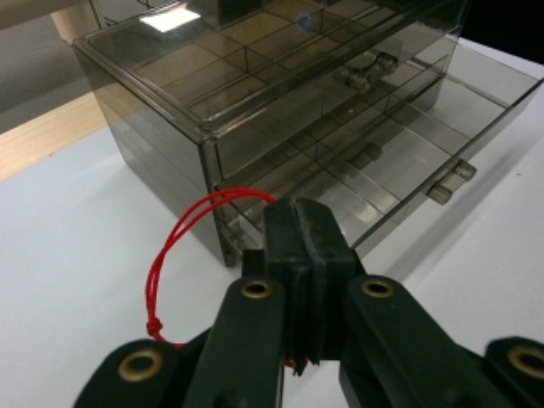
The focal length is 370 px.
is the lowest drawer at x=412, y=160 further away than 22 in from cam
no

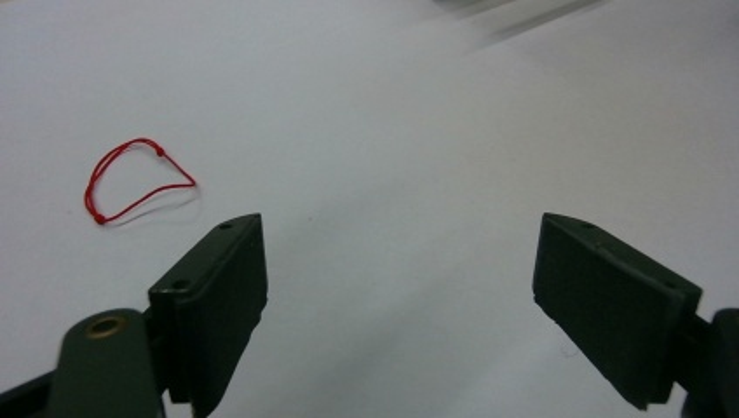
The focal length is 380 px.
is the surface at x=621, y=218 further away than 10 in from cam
no

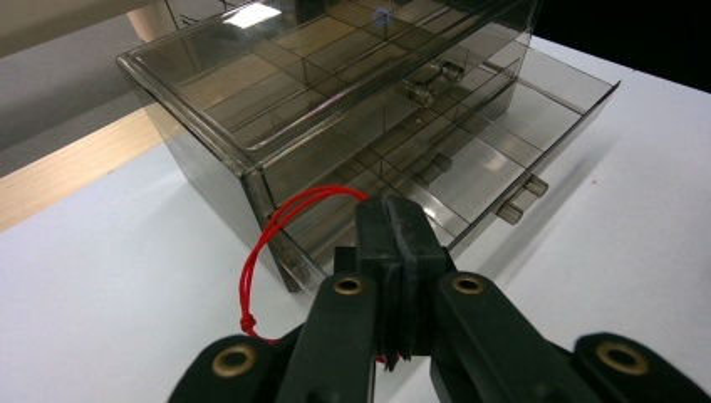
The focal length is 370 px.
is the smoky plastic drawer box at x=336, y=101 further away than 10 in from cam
no

